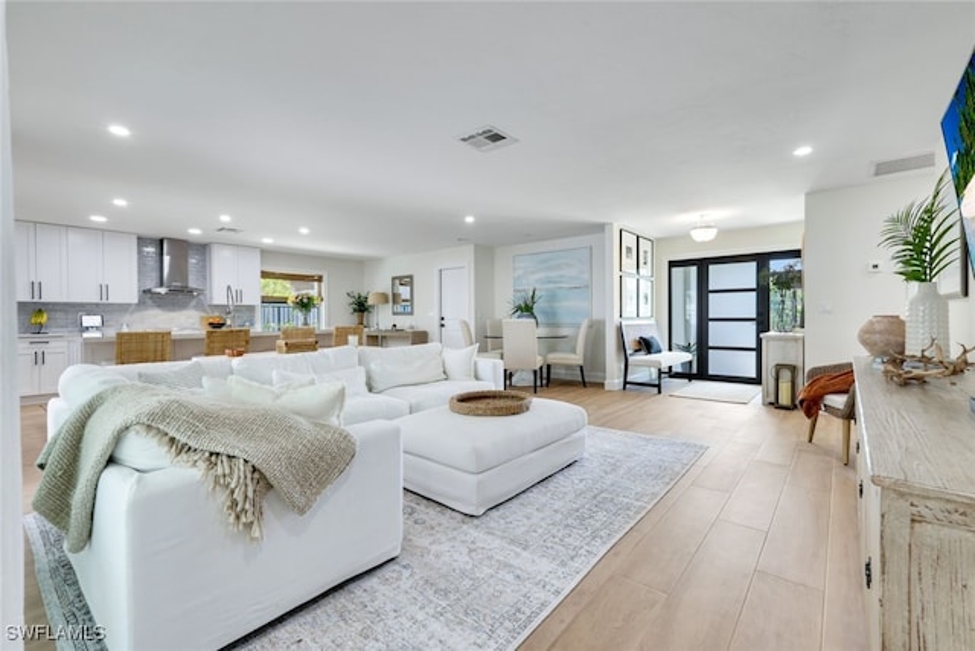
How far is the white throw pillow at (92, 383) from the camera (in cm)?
195.2
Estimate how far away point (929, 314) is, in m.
1.91
